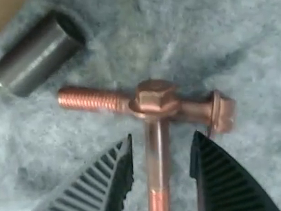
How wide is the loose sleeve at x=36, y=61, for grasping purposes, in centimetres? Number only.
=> 1.9
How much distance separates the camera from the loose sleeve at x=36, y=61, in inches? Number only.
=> 4.7
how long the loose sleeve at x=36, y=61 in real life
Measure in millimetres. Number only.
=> 39
